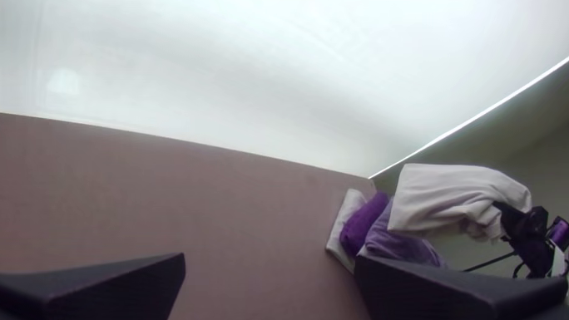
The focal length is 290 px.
depth of the spot at column 505, row 130
[centimetres] Just the number.
=> 111.6
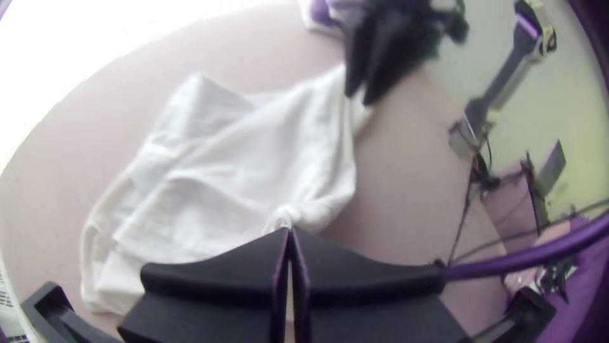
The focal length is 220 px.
depth of the spot at column 391, row 40
[centimetres] Just the number.
=> 13.8
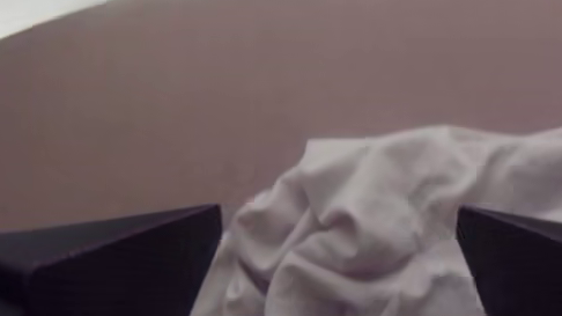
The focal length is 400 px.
depth of the spot at column 142, row 310
[centimetres] Just the number.
=> 7.7
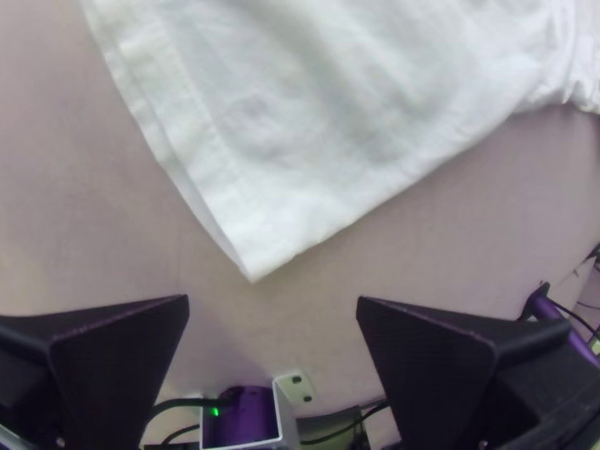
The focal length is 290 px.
depth of the spot at column 326, row 58
[centimetres] Just the number.
=> 11.4
